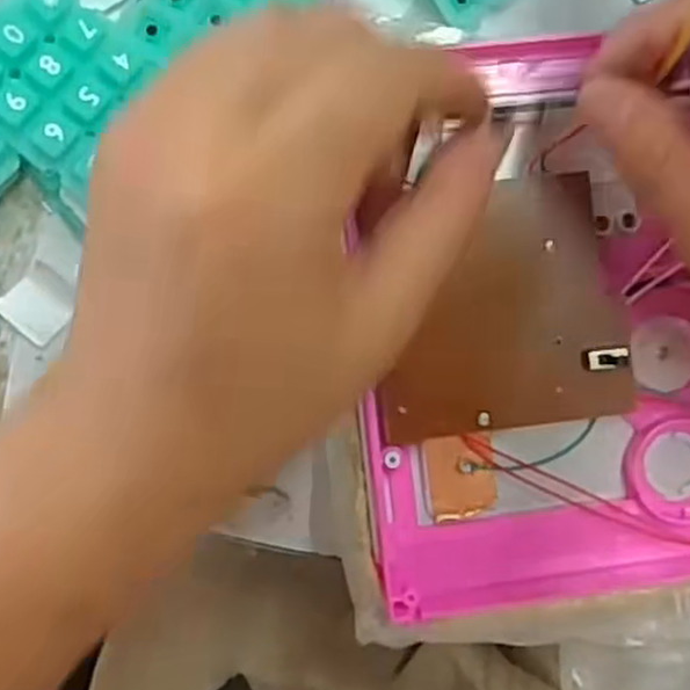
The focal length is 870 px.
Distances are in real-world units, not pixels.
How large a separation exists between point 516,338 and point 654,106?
84 mm

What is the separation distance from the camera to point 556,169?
24.9 centimetres

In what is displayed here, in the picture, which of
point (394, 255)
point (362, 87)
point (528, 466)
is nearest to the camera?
point (362, 87)

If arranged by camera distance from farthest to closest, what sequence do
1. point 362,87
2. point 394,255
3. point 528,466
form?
point 528,466, point 394,255, point 362,87

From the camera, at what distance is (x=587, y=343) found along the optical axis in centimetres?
25.3

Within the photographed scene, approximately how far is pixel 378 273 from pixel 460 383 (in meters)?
0.072

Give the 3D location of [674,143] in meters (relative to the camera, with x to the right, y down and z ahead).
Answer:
(0.076, -0.047, 0.190)

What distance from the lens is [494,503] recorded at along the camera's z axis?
269 millimetres

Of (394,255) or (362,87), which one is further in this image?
(394,255)

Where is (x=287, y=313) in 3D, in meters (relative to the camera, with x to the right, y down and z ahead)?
(-0.011, -0.007, 0.181)

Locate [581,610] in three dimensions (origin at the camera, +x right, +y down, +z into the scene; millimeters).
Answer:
(71, 77, 265)

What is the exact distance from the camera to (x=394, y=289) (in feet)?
0.641

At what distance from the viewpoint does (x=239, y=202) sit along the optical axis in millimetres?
166

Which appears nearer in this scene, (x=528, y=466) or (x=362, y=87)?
(x=362, y=87)

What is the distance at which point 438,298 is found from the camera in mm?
253

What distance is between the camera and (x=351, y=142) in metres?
0.172

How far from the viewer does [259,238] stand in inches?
6.64

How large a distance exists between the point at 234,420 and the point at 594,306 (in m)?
0.116

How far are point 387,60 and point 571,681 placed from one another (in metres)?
0.201

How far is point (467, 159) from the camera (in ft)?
0.655

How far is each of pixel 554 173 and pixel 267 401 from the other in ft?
0.368
